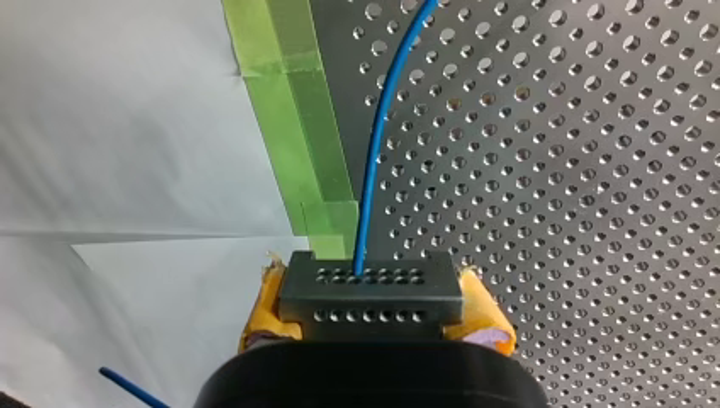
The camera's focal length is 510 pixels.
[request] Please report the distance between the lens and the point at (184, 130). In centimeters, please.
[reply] 34.1 cm
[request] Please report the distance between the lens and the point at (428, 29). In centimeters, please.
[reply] 29.3 cm
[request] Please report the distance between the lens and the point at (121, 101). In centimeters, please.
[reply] 33.5 cm
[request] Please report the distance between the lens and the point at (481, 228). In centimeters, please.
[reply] 36.1 cm
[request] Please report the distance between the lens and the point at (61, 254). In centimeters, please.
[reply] 42.2 cm
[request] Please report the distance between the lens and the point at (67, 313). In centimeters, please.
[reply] 46.5 cm
